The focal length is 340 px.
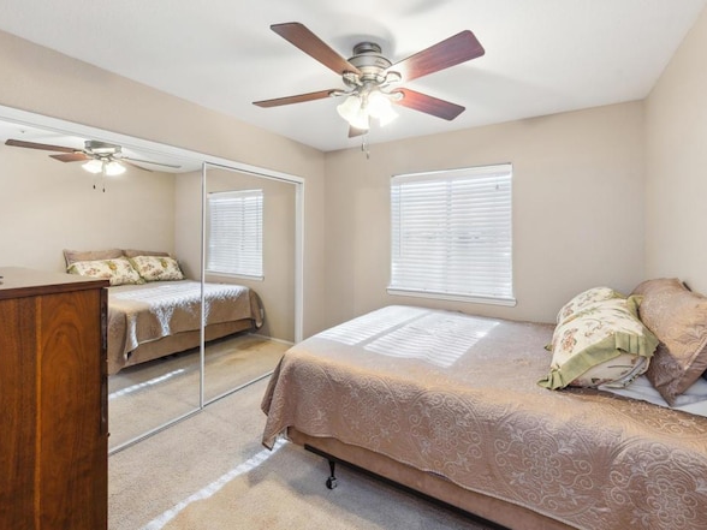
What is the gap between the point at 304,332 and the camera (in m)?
3.84

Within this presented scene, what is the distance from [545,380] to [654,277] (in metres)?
1.45

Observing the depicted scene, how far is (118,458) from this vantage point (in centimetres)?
212

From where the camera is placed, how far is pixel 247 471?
1999 millimetres

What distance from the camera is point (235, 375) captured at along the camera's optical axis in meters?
3.24

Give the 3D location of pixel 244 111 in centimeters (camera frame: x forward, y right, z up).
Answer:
(277, -90, 127)

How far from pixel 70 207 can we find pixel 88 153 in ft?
1.16

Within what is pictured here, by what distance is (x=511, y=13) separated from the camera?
1586 millimetres

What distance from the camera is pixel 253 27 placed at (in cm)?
169

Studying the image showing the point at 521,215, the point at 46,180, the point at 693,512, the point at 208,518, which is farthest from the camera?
the point at 521,215

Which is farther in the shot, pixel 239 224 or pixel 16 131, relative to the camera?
pixel 239 224

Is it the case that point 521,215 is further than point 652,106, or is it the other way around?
point 521,215

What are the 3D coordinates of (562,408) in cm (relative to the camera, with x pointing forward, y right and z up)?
(137, 85, -58)

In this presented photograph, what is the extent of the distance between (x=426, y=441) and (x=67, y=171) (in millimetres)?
2540

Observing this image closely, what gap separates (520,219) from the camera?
298 cm

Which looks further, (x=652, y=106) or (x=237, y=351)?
(x=237, y=351)

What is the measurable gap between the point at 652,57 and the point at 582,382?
1924 millimetres

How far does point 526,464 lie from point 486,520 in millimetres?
359

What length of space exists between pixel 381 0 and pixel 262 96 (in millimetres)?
1265

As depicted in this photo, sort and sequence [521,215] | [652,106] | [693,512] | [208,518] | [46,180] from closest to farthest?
[693,512] < [208,518] < [46,180] < [652,106] < [521,215]

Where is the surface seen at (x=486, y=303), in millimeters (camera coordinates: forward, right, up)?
(3160, 1245, -361)

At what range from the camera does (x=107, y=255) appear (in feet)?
7.35

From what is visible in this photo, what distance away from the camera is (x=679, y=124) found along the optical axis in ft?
6.16
